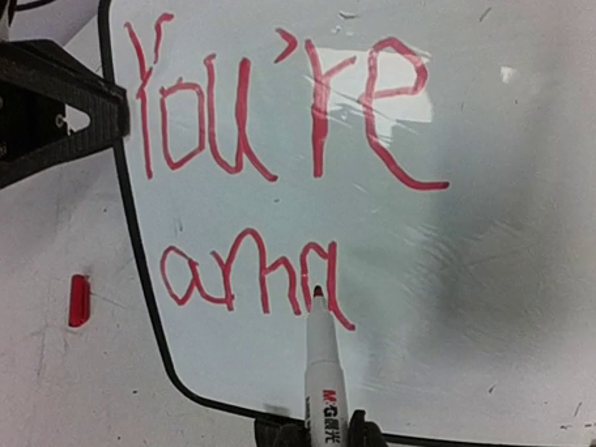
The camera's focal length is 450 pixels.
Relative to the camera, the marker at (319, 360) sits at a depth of 4.3 in.
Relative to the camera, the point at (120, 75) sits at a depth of 6.5 in.
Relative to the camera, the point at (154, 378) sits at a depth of 10.6 in.
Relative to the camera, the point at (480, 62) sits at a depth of 4.8 in.
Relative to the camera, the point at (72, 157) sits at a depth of 6.9 in.
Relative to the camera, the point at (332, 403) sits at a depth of 3.8 in.
